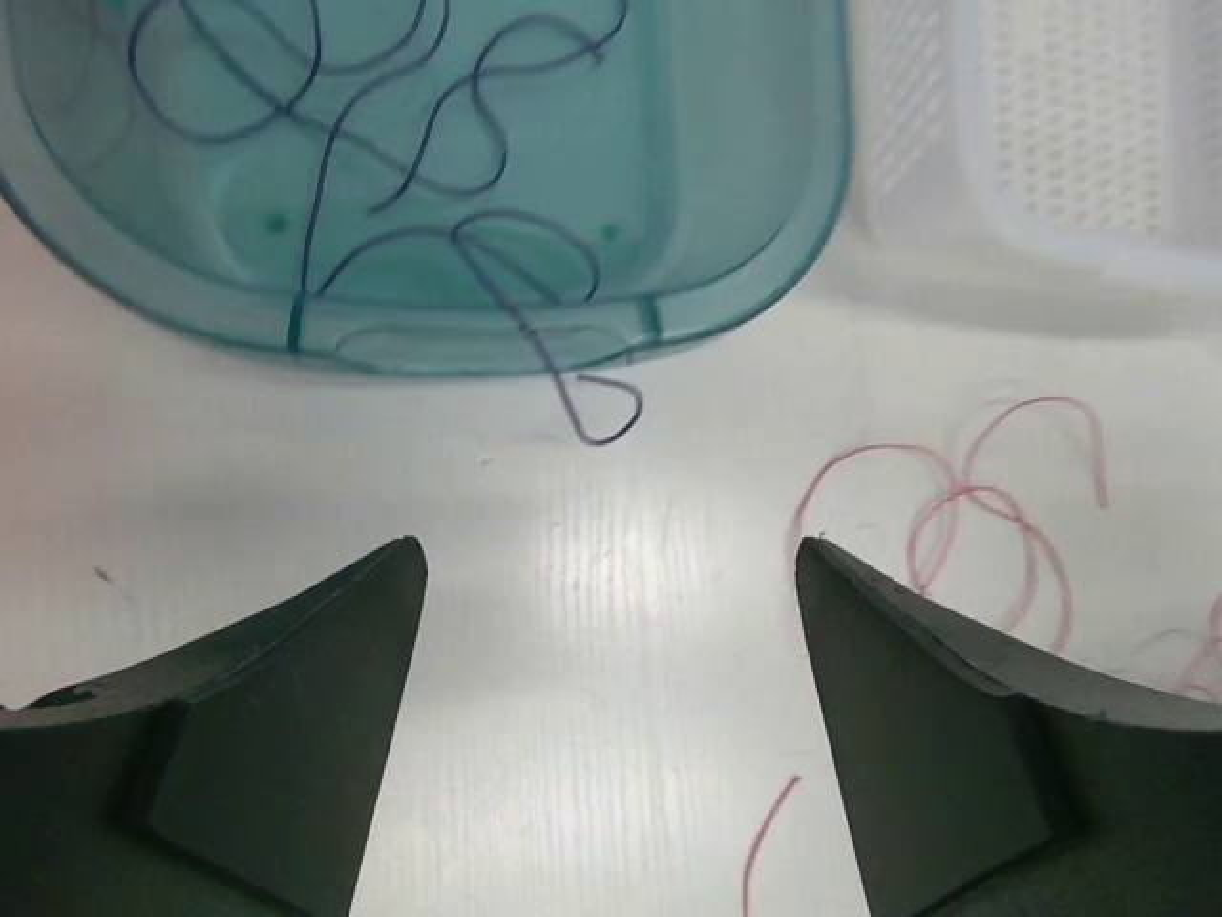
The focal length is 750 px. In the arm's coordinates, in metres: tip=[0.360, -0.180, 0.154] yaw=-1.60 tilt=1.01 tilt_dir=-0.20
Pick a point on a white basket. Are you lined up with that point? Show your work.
White basket: pixel (1041, 134)
Where the gripper would land, going straight down: (510, 550)
Error right in the image ≈ 0.264 m
Error up in the image ≈ 0.209 m
Image right, in the arm's axes = (cos(yaw), sin(yaw)) = (cos(-1.60), sin(-1.60)) = (-0.029, -1.000)
Image up, in the arm's axes = (-sin(yaw), cos(yaw)) = (1.000, -0.029)
Move = error right · image right + error up · image up = 0.264 · (-0.029, -1.000) + 0.209 · (1.000, -0.029) = (0.201, -0.270) m
Goal = tip + move = (0.360, -0.180) + (0.201, -0.270) = (0.561, -0.450) m
Length of the move = √(0.201² + (-0.270)²) = 0.337 m
Lined up (within 0.02 m)? 0.337 ≥ 0.02, so no
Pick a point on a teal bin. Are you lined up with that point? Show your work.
Teal bin: pixel (384, 186)
Where the gripper would land, going straight down: (510, 550)
Error right in the image ≈ -0.051 m
Error up in the image ≈ 0.138 m
Image right, in the arm's axes = (cos(yaw), sin(yaw)) = (cos(-1.60), sin(-1.60)) = (-0.029, -1.000)
Image up, in the arm's axes = (-sin(yaw), cos(yaw)) = (1.000, -0.029)
Move = error right · image right + error up · image up = -0.051 · (-0.029, -1.000) + 0.138 · (1.000, -0.029) = (0.139, 0.047) m
Goal = tip + move = (0.360, -0.180) + (0.139, 0.047) = (0.499, -0.133) m
Length of the move = √(0.139² + 0.047²) = 0.147 m
Lined up (within 0.02 m)? 0.147 ≥ 0.02, so no
